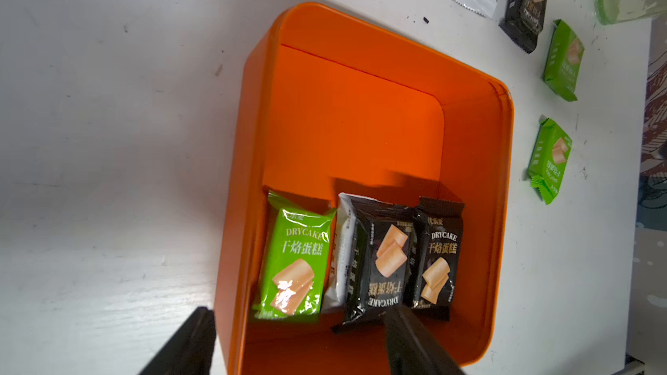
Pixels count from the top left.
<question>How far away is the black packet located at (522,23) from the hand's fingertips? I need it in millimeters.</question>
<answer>340mm</answer>
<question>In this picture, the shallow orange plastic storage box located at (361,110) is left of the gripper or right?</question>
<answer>right</answer>
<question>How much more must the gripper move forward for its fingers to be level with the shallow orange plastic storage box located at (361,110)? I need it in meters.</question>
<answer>0.142m</answer>
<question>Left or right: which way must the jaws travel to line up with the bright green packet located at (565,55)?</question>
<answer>right</answer>
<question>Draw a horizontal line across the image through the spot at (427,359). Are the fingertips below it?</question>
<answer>no</answer>
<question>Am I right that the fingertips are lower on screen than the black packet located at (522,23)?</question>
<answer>yes</answer>
